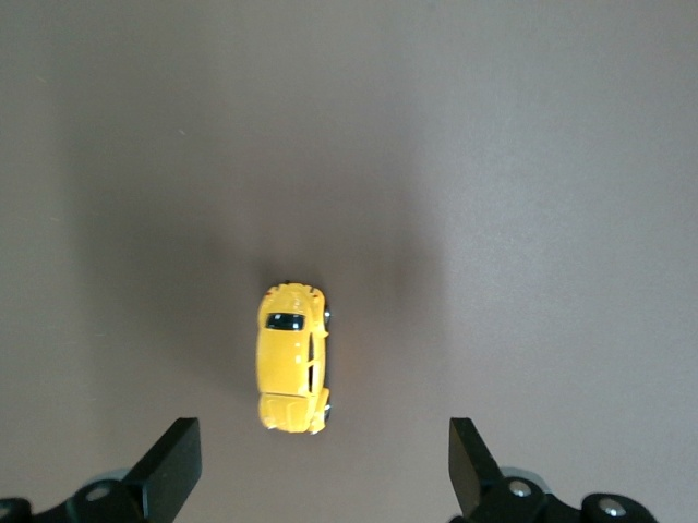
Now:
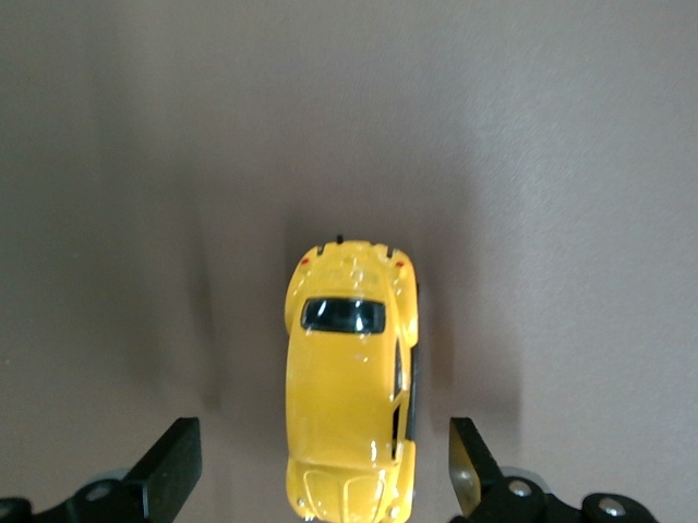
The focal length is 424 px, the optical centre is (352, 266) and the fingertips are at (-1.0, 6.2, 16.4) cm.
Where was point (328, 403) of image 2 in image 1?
[278, 365]
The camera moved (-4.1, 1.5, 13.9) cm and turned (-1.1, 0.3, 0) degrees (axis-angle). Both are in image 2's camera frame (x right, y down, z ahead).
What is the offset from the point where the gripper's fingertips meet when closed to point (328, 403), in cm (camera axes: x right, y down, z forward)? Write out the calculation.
Same point in image 1: (278, 365)
Lens distortion: small
With the camera's turn undone = (278, 365) rotated by (1.1, -0.3, 0) degrees = (276, 357)
Shift in x = 276 − 328 = -52 px
Pixels from centre = 276 − 352 = -76 px
Depth = (focal length × move right − pixels from centre × move ahead) / shift = (424 × (-4.1) − (-76) × 13.9) / (-52) = (-1738.4 − (-1056.4)) / (-52) = -682 / (-52) = 13.1 cm
Right of the camera = (x − centre x) × depth / focal length = (328 − 352) × 13.1 / 424 = -0.7 cm
Down from the camera = (y − centre y) × depth / focal length = (403 − 266) × 13.1 / 424 = 4.2 cm
Offset = (right, down, depth) − fingertips = (-0.7, 4.2, 13.1) − (-1.0, 6.2, 16.4) = (0.3, -2.0, -3.3) cm
Is that point where the fingertips would close? no
